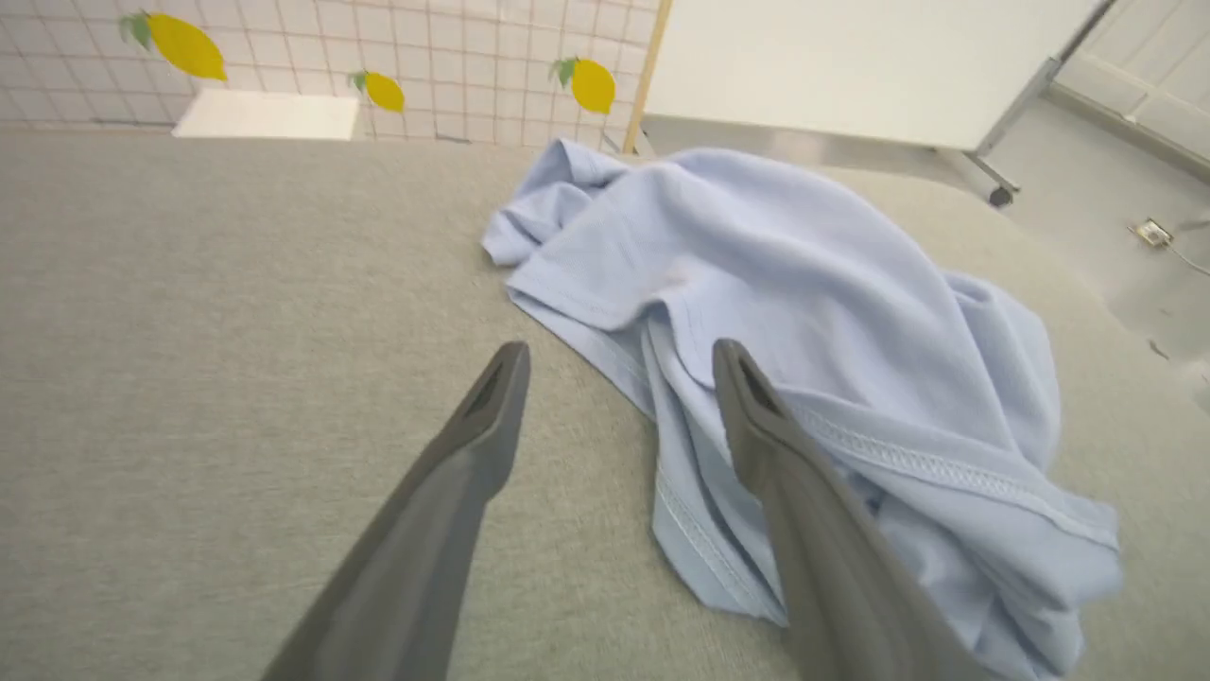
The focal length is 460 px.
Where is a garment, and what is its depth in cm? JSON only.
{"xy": [695, 249], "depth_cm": 22.7}
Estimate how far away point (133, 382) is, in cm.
16.8
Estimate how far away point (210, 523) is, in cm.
14.6
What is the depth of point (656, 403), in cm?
19.5
